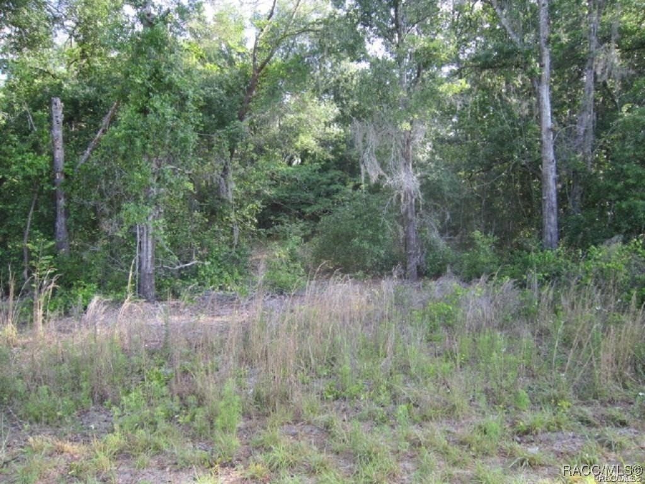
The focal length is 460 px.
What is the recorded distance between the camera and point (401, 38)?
11.9 metres

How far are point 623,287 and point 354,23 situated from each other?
29.8ft

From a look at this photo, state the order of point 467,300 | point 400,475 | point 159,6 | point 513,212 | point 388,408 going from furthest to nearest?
1. point 513,212
2. point 159,6
3. point 467,300
4. point 388,408
5. point 400,475

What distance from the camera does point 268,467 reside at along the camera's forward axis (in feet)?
10.2

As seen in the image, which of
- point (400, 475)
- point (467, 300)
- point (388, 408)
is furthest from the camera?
point (467, 300)

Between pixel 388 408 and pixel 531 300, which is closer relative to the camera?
pixel 388 408

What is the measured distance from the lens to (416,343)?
16.5ft

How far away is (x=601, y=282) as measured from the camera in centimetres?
646

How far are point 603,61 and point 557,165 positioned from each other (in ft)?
9.17

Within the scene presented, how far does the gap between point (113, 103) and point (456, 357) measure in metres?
9.45

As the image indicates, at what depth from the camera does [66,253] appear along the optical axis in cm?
1011

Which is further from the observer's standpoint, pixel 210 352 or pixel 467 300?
pixel 467 300

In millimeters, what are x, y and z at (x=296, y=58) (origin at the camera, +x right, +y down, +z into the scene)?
(-683, -4899, 12391)

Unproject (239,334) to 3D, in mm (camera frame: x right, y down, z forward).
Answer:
(-908, 1018, 5070)

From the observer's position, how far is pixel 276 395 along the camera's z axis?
13.4ft

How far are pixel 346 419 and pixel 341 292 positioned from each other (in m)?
2.56

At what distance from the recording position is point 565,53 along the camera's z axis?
1295 cm

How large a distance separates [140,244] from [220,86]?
608 centimetres

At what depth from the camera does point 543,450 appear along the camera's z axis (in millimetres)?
3258

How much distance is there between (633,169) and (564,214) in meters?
2.69

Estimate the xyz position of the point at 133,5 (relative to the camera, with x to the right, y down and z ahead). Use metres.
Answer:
(-3.47, -4.34, 8.48)

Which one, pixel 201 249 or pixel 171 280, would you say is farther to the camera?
pixel 201 249

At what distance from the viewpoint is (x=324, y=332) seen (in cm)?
525
